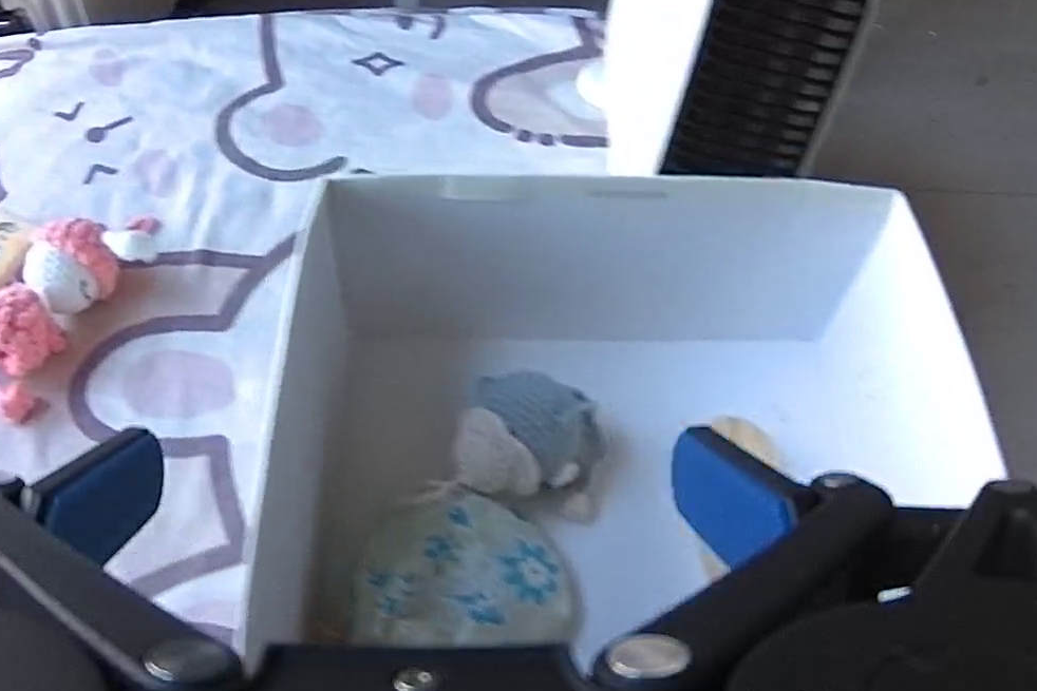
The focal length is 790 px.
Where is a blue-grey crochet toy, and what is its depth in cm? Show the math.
Location: (527, 433)
Endpoints: (516, 497), (550, 377)
Size in pixels = √((550 − 516)² + (497 − 377)²) = 125 px
Real size ≈ 5.4 cm
Distance from the camera = focal length × real size / size in pixels = 790 × 5.4 / 125 = 34.1 cm
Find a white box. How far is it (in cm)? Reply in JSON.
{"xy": [786, 305], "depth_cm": 37.5}
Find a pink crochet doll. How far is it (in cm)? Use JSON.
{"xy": [12, 328], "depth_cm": 36.4}
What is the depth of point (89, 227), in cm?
41.4
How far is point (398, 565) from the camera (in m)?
0.294
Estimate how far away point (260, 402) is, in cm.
38.8
